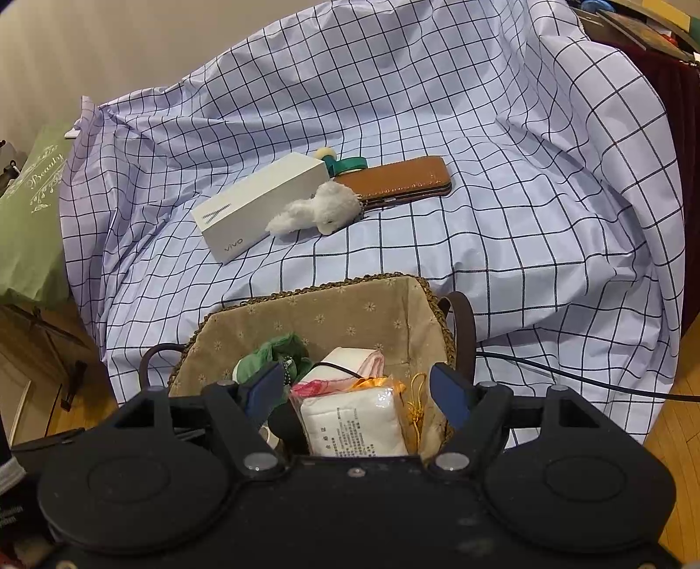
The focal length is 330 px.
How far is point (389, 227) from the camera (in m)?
0.344
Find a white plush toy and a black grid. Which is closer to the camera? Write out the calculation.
White plush toy: pixel (334, 206), depth ≈ 34.2 cm
Black grid: pixel (558, 230), depth ≈ 29.2 cm
Depths: 29.2 < 34.2
Closer to the camera: black grid
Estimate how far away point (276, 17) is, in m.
0.457
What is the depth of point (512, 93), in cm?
41.6
